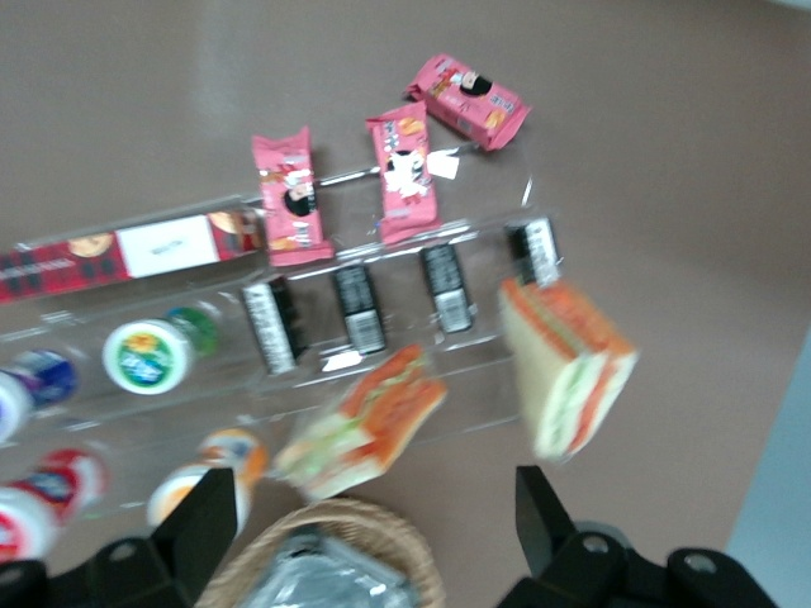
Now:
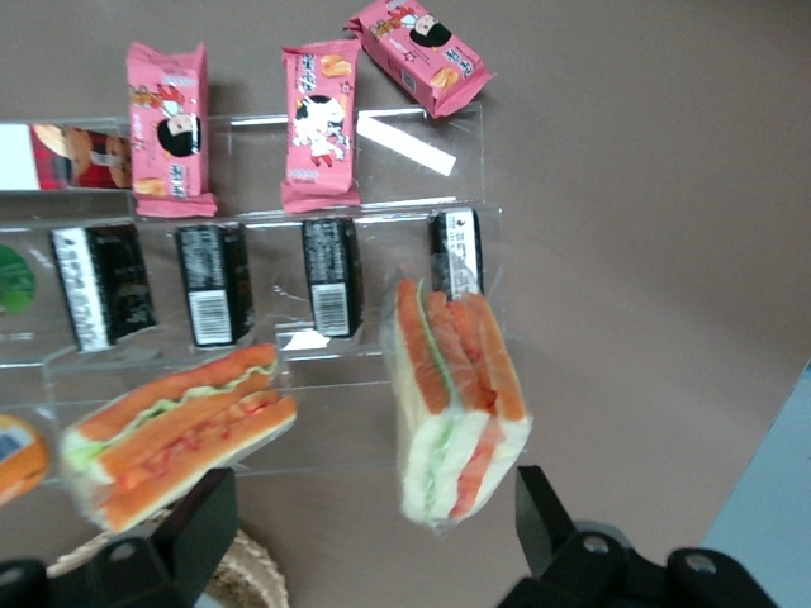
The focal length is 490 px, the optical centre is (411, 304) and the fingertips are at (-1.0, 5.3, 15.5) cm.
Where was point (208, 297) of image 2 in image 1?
[361, 317]
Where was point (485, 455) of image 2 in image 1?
[600, 389]
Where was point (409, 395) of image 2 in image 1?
[542, 356]
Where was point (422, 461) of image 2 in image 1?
[558, 401]
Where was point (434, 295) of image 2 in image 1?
[531, 286]
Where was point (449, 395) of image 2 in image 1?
[576, 348]
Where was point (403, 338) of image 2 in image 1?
[524, 319]
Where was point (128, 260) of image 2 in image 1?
[289, 301]
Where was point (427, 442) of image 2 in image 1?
[563, 385]
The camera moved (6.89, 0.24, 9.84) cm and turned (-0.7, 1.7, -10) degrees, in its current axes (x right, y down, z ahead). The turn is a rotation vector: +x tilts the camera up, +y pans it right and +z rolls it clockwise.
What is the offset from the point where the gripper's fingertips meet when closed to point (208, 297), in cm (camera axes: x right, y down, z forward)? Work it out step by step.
In image 1: (361, 317)
Lens distortion: small
Corrected for the turn = (361, 317) rotated by (0.7, -1.7, 10) degrees = (345, 301)
Parallax in x = 345 - 208 = 137 px
Pixels from centre = 345 - 411 = -66 px
Depth = (focal length × move right - pixels from centre × move ahead) / parallax = (490 × 6.89 - (-66) × 9.84) / 137 = (3376.1 - (-649.44)) / 137 = 4025.54 / 137 = 29.4 cm
Right of the camera = (x - centre x) × depth / focal length = (208 - 411) × 29.4 / 490 = -12.2 cm
Down from the camera = (y - centre y) × depth / focal length = (297 - 304) × 29.4 / 490 = -0.4 cm
Offset = (right, down, depth) - fingertips = (-12.2, -0.4, 29.4) - (-1.0, 5.3, 15.5) = (-11.2, -5.7, 13.9) cm
Between the fingers? no
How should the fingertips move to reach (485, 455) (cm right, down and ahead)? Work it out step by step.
In image 1: (600, 389)
Lens distortion: small
Corrected for the turn = (600, 389) rotated by (0.7, -1.7, 10) degrees = (566, 412)
Parallax in x = 566 - 485 = 81 px
Pixels from centre = 566 - 411 = 155 px
Depth = (focal length × move right - pixels from centre × move ahead) / parallax = (490 × 6.89 - 155 × 9.84) / 81 = (3376.1 - 1525.2) / 81 = 1850.9 / 81 = 22.9 cm
Right of the camera = (x - centre x) × depth / focal length = (485 - 411) × 22.9 / 490 = 3.5 cm
Down from the camera = (y - centre y) × depth / focal length = (455 - 304) × 22.9 / 490 = 7.1 cm
Offset = (right, down, depth) - fingertips = (3.5, 7.1, 22.9) - (-1.0, 5.3, 15.5) = (4.5, 1.8, 7.4) cm
Between the fingers? no
